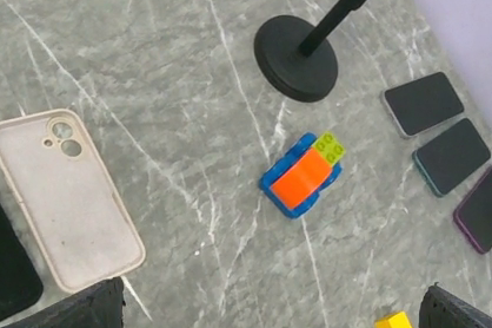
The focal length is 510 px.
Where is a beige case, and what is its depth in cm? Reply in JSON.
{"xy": [66, 201], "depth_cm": 41.8}
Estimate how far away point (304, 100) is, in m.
0.590
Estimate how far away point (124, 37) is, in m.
0.496
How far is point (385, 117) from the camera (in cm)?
65.9
